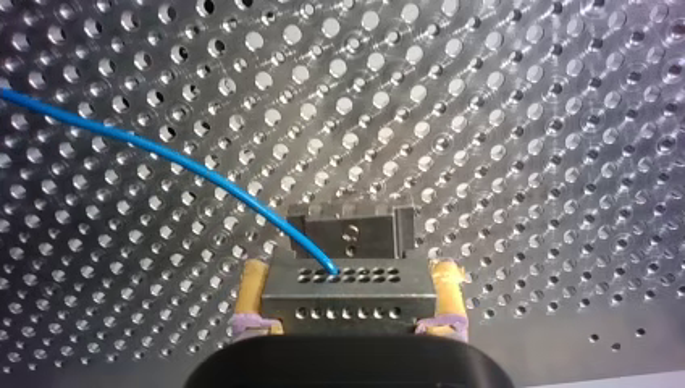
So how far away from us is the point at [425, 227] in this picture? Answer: about 32.0cm
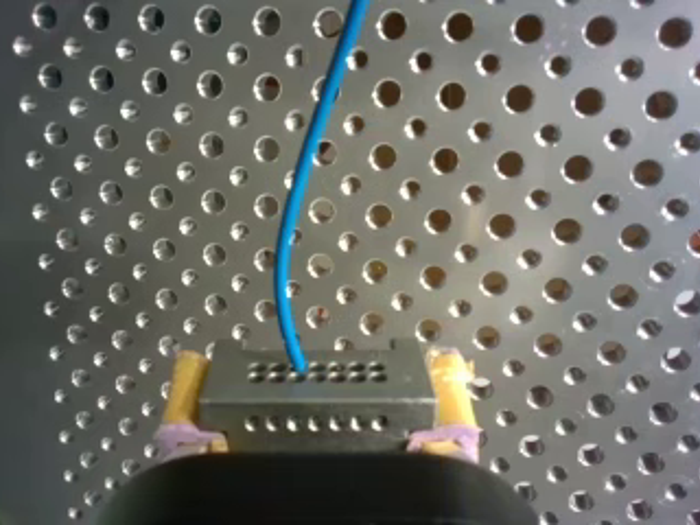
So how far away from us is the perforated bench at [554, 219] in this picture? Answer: about 21.2cm
